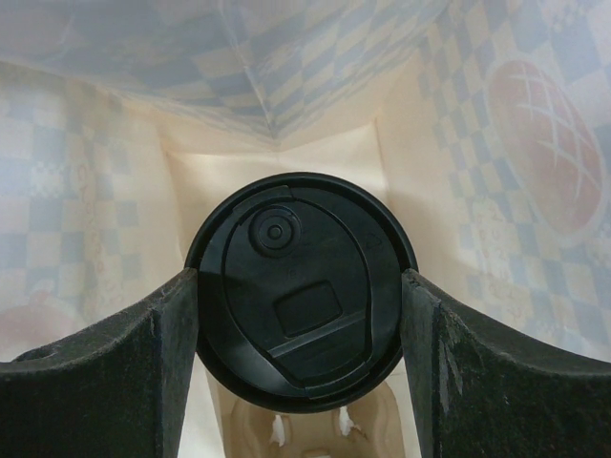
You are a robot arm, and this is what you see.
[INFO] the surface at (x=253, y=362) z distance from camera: 5.5 inches
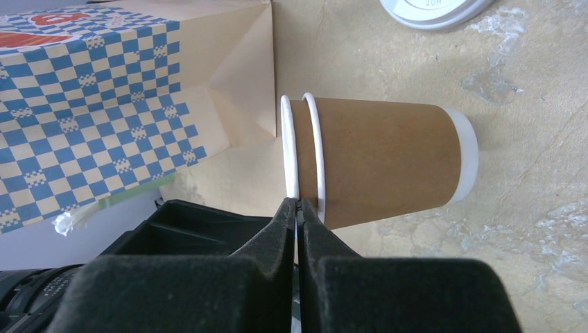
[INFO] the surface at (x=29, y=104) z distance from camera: 8.5 inches
